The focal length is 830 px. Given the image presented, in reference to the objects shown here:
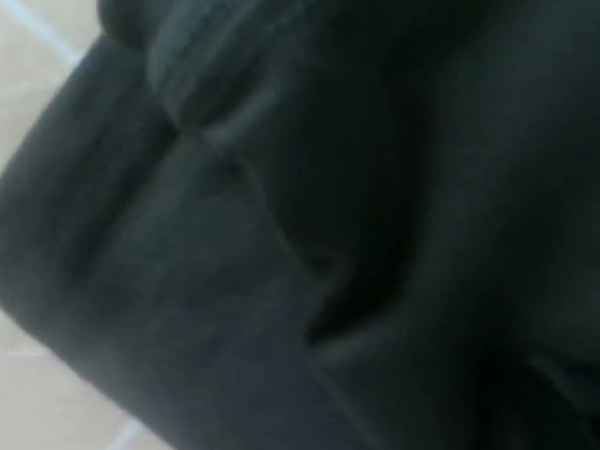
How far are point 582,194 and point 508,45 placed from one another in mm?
24

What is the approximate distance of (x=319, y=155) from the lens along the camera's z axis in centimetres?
12.2

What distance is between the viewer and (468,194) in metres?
0.126

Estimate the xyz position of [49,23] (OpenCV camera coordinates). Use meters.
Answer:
(-0.041, -0.033, 0.133)

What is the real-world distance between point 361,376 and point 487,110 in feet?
0.142

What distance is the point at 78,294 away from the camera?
13.1 cm

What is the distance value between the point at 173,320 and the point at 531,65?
0.066 meters

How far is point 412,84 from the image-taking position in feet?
0.412

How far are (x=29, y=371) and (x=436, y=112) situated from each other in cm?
8.1

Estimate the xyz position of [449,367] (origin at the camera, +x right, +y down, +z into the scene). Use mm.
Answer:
(22, 21, 126)

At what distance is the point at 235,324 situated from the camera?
131mm

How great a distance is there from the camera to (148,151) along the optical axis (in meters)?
0.129

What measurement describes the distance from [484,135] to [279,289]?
0.127 ft

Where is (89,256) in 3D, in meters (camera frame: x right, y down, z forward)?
(-0.034, 0.005, 0.130)

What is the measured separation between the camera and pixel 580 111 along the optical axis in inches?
4.87

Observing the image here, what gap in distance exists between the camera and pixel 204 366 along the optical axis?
13.1 centimetres

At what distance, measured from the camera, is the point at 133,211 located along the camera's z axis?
130mm
